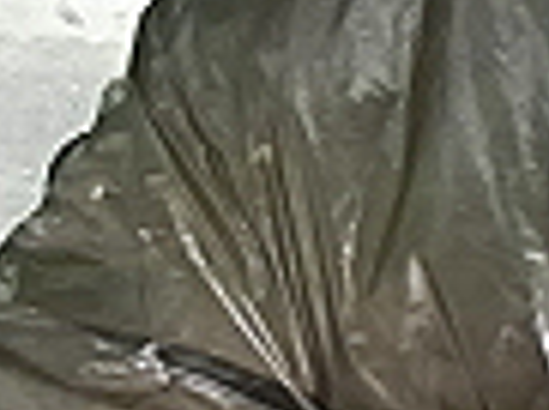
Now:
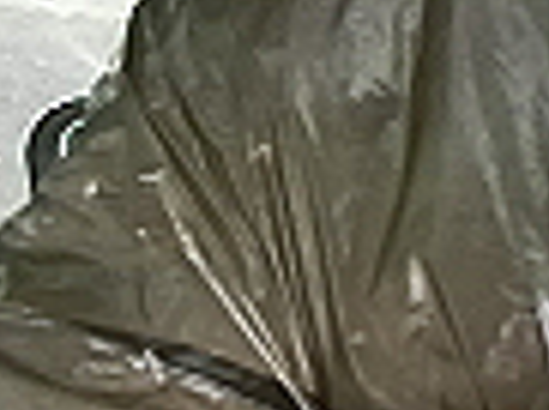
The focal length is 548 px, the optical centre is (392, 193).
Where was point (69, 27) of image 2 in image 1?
[99, 53]
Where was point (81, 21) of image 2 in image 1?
[110, 47]
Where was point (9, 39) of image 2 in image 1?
[42, 68]
